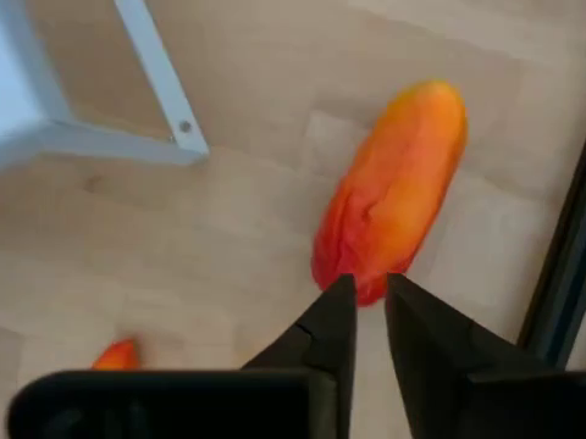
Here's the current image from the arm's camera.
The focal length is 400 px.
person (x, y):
person not visible
